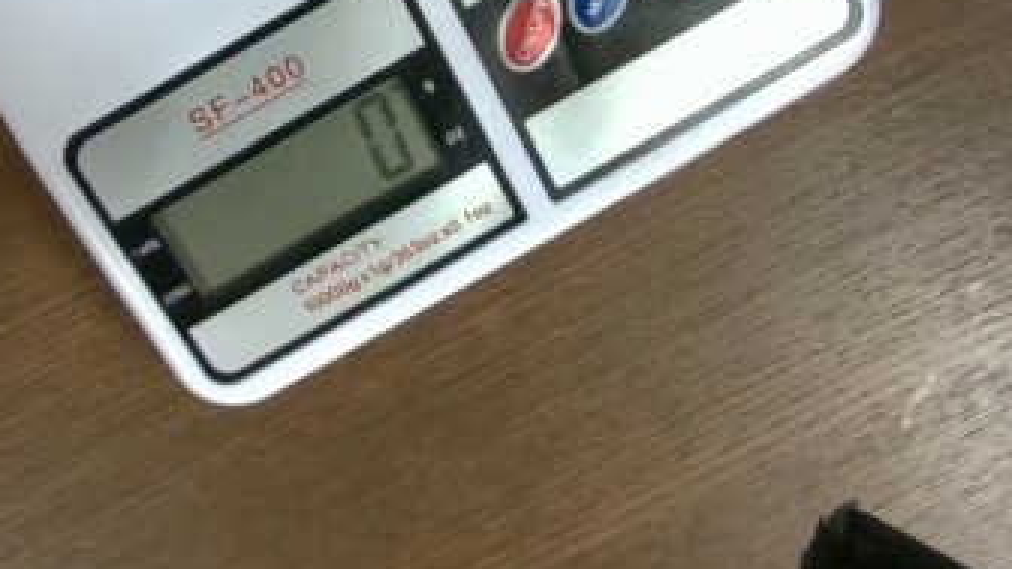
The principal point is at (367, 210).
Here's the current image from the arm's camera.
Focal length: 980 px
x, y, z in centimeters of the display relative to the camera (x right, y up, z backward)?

[-0.1, 1.1, -18.0]

